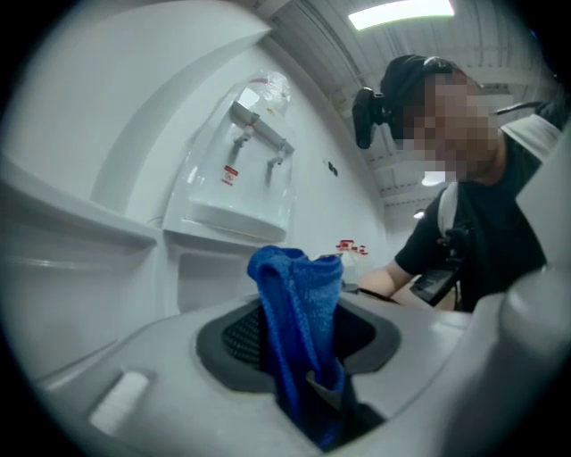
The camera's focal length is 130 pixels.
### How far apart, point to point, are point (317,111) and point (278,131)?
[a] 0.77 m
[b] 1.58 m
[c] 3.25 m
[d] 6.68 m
b

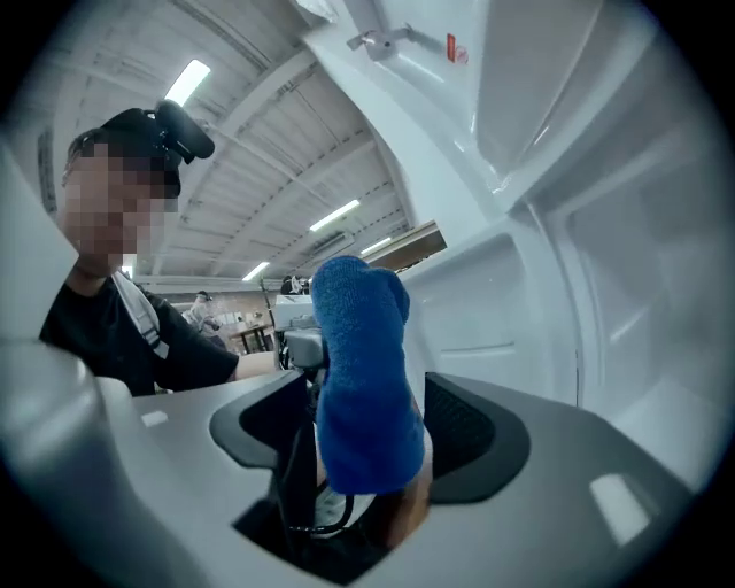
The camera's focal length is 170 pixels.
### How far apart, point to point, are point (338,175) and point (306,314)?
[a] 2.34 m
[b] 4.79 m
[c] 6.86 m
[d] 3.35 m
d

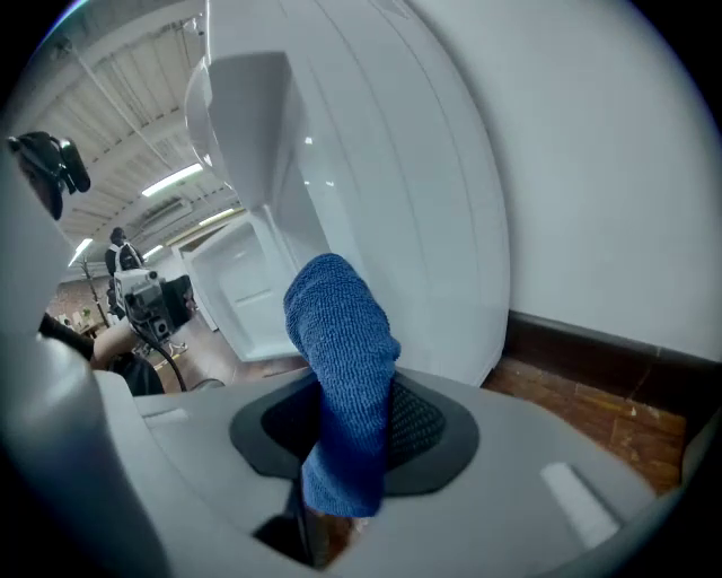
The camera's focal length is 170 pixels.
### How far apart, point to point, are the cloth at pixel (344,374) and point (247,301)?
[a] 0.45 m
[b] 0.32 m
a

